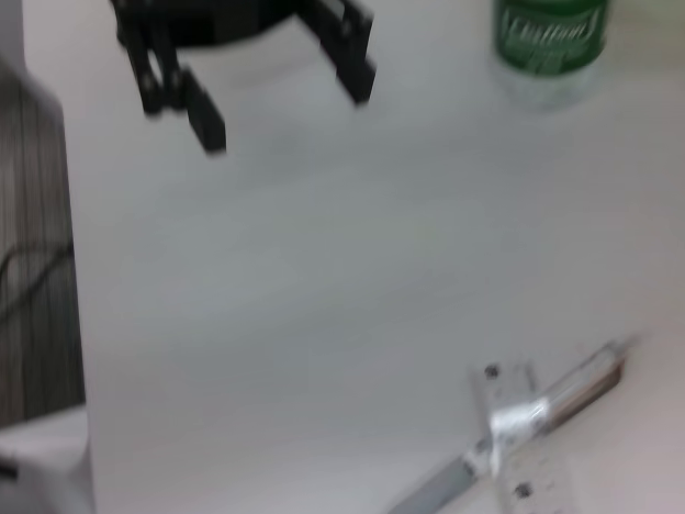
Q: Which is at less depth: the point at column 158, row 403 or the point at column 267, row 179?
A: The point at column 158, row 403
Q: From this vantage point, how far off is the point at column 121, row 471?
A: 30.6 cm
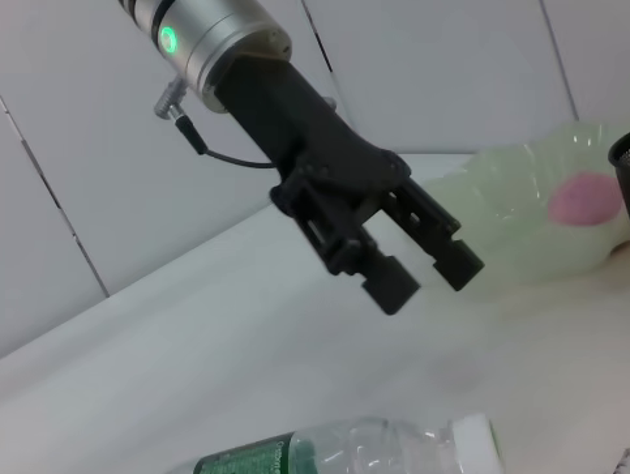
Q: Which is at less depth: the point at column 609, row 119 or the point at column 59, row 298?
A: The point at column 609, row 119
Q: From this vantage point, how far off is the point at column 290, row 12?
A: 103.4 cm
